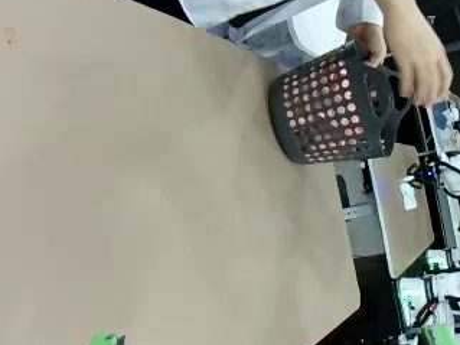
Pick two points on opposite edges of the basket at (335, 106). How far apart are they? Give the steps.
Real span ≈ 21.2 cm
Opposite edges: (316, 59), (361, 159)
Apparent span = sqrt((361 - 316)^2 + (159 - 59)^2) = 110 px
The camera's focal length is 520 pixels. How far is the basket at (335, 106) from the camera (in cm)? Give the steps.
Depth = focal length * real span / apparent span = 520 * 21.2 / 110 = 100.2 cm
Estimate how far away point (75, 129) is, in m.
0.550
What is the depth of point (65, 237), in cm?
50.9
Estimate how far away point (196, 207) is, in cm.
73.7
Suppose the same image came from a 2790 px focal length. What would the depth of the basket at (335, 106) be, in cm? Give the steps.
Depth = focal length * real span / apparent span = 2790 * 21.2 / 110 = 537.7 cm
